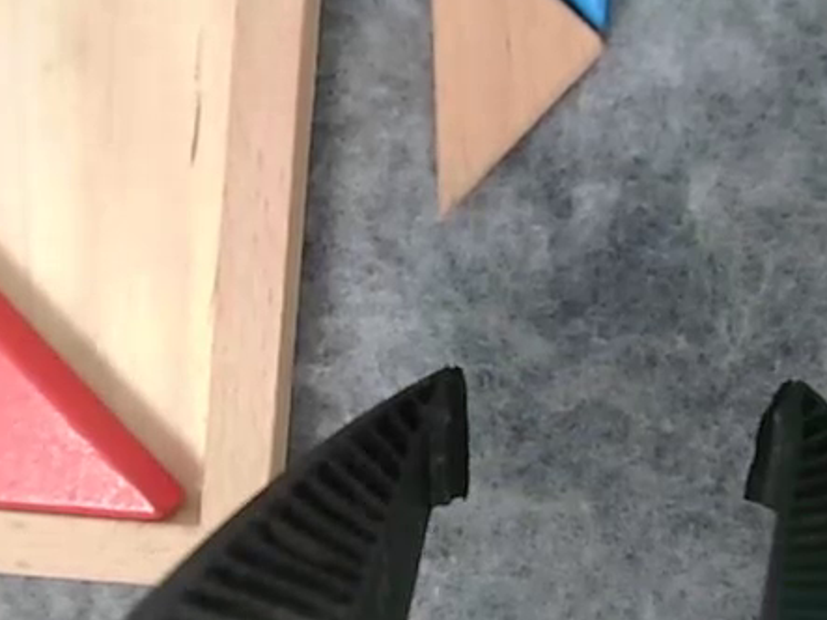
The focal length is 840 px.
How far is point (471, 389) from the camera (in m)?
0.134
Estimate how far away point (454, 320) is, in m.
0.133
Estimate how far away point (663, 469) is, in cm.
13.7
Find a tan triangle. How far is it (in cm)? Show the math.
Location: (512, 47)
Endpoints: (435, 46), (601, 41)
Apparent span = sqrt((601 - 435)**2 + (46 - 41)**2) = 166 px
Physical span ~ 2.4 cm
Depth = focal length * physical span / apparent span = 840 * 2.4 / 166 = 12.1 cm
